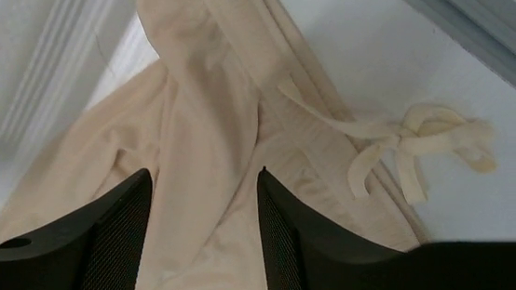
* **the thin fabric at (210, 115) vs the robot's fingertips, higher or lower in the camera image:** Higher
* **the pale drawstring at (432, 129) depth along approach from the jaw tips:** 8 cm
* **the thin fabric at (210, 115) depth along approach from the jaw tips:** 10 cm
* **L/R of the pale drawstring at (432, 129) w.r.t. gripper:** Right
